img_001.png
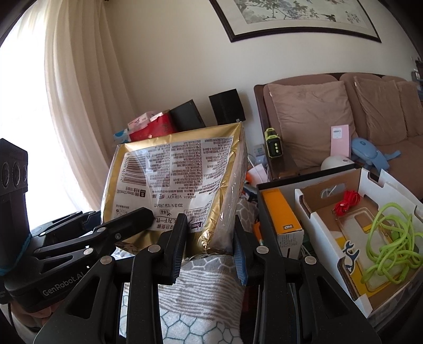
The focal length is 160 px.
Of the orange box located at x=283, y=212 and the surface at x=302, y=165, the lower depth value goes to the orange box located at x=283, y=212.
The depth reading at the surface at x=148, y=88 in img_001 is 112.1 centimeters.
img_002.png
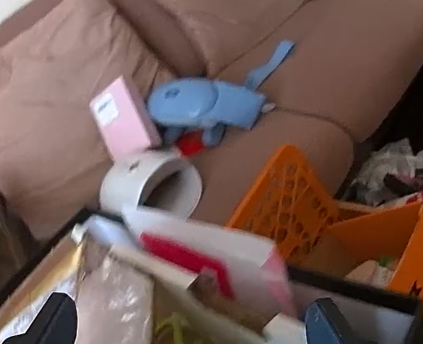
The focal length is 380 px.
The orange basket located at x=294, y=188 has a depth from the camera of 62.7 centimeters.
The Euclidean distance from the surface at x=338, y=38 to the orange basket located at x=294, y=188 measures 50.9 centimeters.
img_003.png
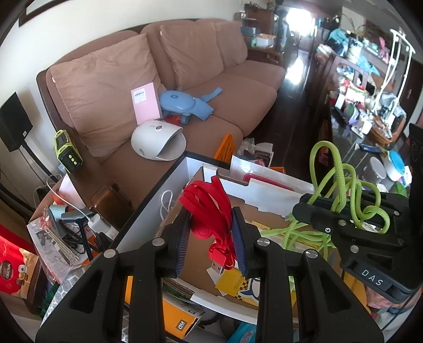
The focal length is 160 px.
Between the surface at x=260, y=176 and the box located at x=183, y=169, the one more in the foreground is the surface at x=260, y=176.
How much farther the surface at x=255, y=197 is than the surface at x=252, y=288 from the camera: 7.5 centimeters.
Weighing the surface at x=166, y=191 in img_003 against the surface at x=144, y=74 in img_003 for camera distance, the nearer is the surface at x=166, y=191 in img_003.
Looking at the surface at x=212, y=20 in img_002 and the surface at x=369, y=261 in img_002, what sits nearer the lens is the surface at x=369, y=261 in img_002.
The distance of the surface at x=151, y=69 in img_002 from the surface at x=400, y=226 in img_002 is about 74.3 centimeters.
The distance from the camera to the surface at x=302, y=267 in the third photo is 6.1 centimeters.
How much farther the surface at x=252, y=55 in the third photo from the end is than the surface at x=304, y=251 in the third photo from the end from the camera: 70.3 centimeters.
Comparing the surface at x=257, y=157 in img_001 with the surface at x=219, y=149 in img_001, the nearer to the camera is the surface at x=219, y=149 in img_001.
